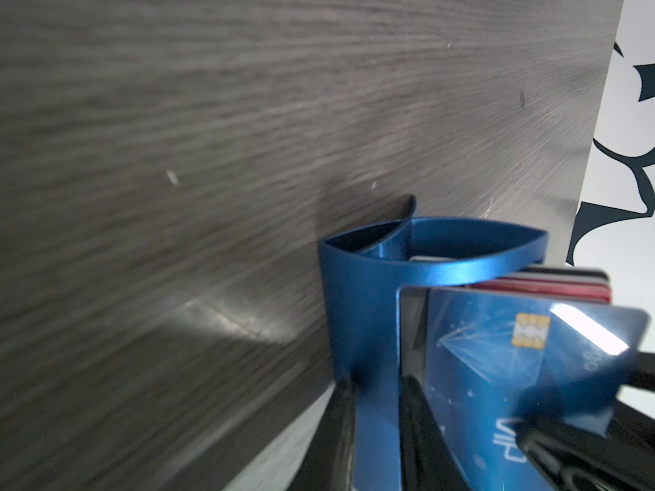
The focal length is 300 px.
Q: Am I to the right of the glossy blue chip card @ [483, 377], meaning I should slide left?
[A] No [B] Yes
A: [A] No
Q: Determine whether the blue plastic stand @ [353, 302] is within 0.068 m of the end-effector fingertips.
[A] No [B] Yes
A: [B] Yes
